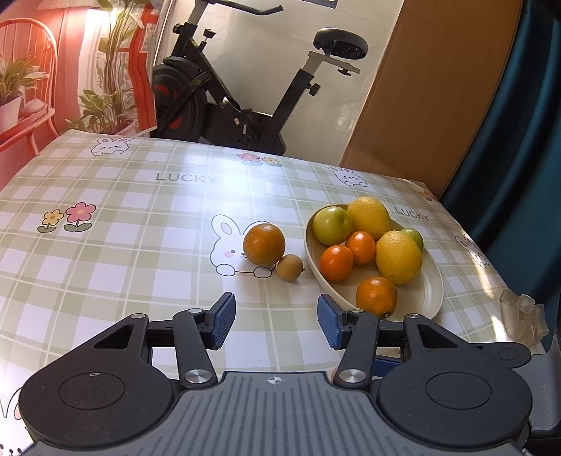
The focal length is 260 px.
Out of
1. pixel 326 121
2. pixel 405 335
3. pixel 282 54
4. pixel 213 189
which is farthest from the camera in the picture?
pixel 326 121

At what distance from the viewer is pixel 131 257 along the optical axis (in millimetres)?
232

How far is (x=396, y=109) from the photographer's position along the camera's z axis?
556 mm

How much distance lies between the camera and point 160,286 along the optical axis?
0.720 ft

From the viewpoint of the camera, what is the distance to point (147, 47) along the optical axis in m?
0.806

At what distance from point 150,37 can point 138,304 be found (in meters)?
1.139

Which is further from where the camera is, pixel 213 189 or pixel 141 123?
pixel 141 123

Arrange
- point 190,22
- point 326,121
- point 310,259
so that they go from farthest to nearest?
point 326,121 > point 190,22 > point 310,259

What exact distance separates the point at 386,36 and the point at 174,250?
4.198ft

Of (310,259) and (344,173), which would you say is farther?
(344,173)

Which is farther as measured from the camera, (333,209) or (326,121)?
(326,121)

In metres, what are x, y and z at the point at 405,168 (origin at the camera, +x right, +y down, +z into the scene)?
(0.358, -0.188, 0.642)

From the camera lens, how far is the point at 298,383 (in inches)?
2.28

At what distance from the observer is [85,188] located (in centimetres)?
28.1

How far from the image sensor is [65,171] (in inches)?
11.67

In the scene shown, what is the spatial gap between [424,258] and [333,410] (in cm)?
33.7

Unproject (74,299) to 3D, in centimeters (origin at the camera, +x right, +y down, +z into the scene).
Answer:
(-17.7, 5.5, 17.8)

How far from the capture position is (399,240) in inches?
10.68

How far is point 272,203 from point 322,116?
1.129m

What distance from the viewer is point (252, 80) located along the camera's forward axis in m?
1.187

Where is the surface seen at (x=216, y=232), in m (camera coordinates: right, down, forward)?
(-0.065, -0.005, 0.290)

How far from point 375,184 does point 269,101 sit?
0.976 metres

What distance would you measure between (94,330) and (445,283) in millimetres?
431
